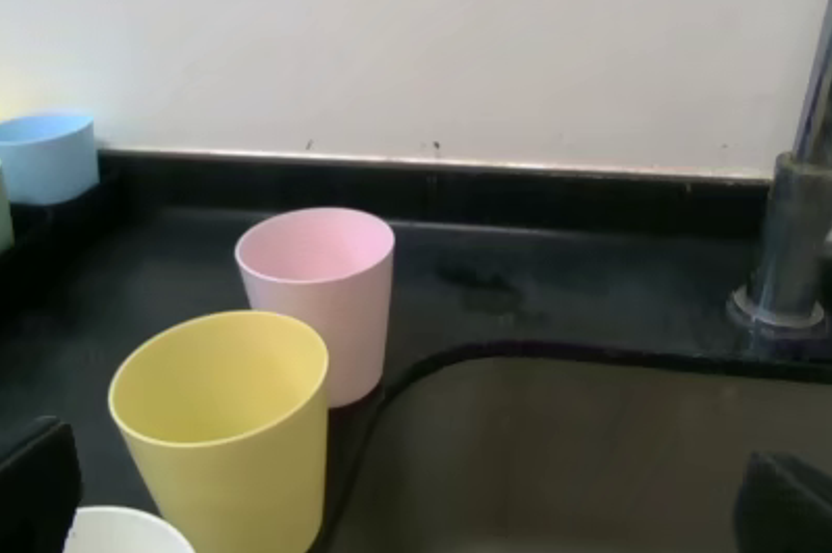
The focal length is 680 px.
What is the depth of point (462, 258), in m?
0.483
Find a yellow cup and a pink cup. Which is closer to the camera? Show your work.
Yellow cup: at (217, 398), depth ≈ 28.2 cm
Pink cup: at (315, 254), depth ≈ 36.7 cm
Depths: 28.2 < 36.7
Closer to the camera: yellow cup
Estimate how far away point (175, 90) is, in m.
0.537
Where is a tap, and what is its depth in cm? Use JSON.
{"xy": [814, 231], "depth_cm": 36.9}
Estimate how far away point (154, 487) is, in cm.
24.1
